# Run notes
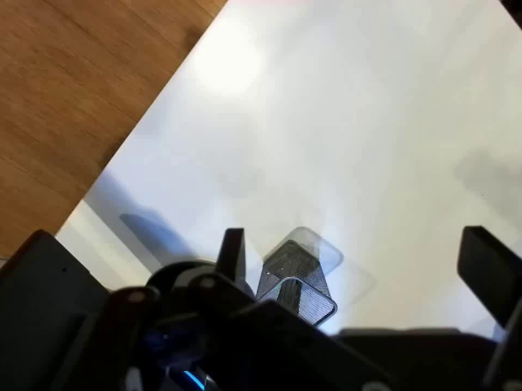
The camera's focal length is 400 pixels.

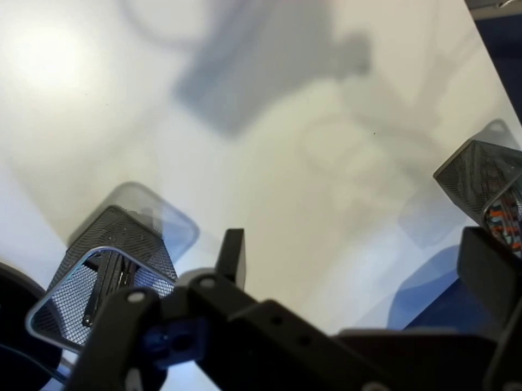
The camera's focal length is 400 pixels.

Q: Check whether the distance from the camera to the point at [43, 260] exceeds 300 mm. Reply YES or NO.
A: YES.
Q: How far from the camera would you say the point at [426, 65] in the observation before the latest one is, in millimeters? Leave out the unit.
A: 488
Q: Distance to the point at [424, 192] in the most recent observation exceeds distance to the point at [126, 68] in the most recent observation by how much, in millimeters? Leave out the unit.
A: 153
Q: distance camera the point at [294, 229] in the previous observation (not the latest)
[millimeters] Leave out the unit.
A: 617
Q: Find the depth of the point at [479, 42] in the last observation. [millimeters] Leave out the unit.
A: 443
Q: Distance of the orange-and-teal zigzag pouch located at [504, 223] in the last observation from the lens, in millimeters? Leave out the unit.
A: 408
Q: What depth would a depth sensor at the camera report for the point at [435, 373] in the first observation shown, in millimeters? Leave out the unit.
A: 82
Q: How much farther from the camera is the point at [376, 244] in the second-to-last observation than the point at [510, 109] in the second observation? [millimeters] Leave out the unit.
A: 127
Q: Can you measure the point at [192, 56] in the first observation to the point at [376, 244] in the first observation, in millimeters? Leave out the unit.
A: 385
